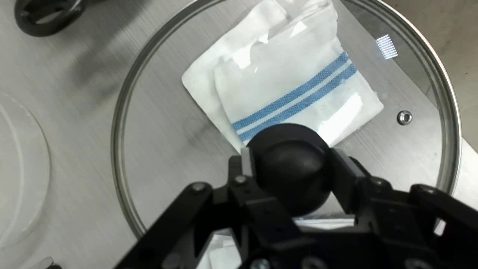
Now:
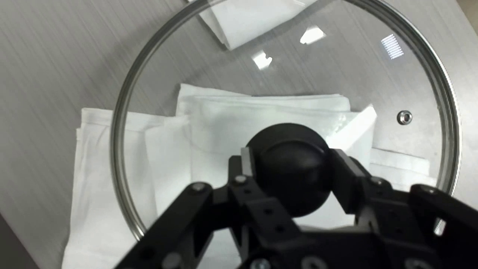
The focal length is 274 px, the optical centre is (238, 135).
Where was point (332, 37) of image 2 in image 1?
hidden
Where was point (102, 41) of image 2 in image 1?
[172, 176]
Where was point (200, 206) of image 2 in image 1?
on the gripper
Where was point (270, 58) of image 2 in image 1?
hidden
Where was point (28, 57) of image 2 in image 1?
hidden
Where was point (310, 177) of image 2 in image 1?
moved
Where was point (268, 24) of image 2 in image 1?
hidden
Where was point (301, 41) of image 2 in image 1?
hidden
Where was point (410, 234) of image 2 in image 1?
on the gripper
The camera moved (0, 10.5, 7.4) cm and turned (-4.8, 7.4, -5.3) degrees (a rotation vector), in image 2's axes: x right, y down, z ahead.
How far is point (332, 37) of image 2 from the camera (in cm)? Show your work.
In image 1: hidden, so can't triangulate
Estimated depth ≈ 25.4 cm
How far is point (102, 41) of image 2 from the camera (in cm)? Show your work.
In image 1: (172, 176)
Lens distortion: small
Without the rotation = (172, 176) rotated by (4.8, -7.4, 5.3) degrees = (131, 146)
Shift in y = 146 − 41 = 105 px
Pixels from centre = 146 − 135 = 11 px
Depth = (focal length × move down − pixels from centre × move ahead) ÷ shift = (274 × 10.5 − 11 × 7.4) ÷ 105 = (2877 − 81.4) ÷ 105 = 2795.6 ÷ 105 = 26.6 cm
